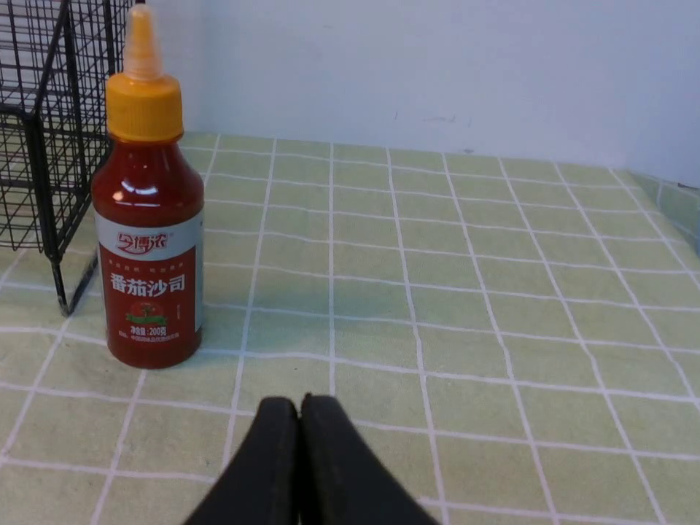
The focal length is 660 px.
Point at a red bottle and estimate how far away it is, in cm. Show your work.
Position in the image: (145, 183)
Edge pixels: (92, 186), (203, 186)
Apparent size = 203 - 92 = 111 px
Real size ~ 4.9 cm
Depth = focal length * real size / apparent size = 660 * 4.9 / 111 = 29.1 cm
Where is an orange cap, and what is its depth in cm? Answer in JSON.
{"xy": [142, 90], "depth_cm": 27.2}
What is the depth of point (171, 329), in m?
0.33
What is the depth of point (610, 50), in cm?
54.5
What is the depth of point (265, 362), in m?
0.35
